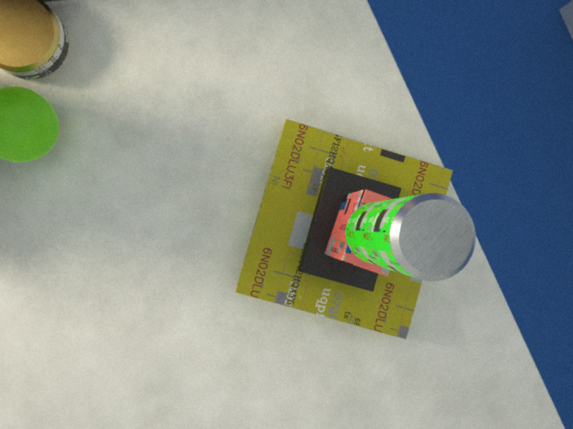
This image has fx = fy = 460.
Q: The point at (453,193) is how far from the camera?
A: 56.2 cm
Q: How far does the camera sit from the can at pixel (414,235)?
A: 27.3 cm
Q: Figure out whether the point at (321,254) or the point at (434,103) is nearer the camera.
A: The point at (321,254)
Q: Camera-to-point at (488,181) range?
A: 125.4 cm
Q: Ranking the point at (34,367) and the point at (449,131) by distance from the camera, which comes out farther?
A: The point at (449,131)
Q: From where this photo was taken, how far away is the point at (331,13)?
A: 55.4 cm
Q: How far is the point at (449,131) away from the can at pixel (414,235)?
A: 106.6 cm
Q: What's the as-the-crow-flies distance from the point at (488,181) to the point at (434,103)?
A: 25.7 cm
